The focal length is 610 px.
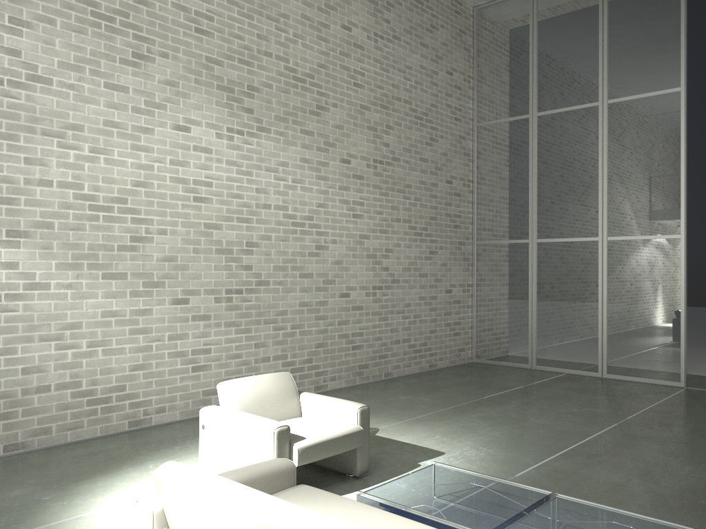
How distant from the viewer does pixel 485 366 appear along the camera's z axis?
987 centimetres

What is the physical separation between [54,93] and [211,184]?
172 centimetres

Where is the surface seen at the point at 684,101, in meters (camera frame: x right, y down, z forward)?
(4.42, -2.17, 8.14)

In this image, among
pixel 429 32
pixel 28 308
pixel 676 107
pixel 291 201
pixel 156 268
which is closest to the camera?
pixel 28 308

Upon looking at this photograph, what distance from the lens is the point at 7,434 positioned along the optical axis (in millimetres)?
4978

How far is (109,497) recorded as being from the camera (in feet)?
13.4

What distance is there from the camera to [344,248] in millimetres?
7957

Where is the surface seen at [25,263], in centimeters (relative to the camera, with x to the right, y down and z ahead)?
(-272, -1, 508)

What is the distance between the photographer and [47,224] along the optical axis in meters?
5.21

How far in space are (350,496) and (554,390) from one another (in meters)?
4.58

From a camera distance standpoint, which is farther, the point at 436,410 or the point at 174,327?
the point at 436,410

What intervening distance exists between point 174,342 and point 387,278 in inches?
135

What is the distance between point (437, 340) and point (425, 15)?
4994mm

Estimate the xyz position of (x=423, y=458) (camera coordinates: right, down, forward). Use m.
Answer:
(0.58, 1.58, 4.98)

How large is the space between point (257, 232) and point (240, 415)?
3110 millimetres

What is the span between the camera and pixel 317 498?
2.97 m

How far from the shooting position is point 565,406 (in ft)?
22.8

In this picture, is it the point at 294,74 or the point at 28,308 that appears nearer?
the point at 28,308

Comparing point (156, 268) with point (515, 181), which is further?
point (515, 181)

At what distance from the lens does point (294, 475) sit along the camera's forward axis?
3162 millimetres

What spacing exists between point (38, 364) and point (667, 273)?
7610 mm

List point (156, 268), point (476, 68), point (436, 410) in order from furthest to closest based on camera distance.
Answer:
point (476, 68), point (436, 410), point (156, 268)

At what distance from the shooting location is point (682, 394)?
7.67 metres
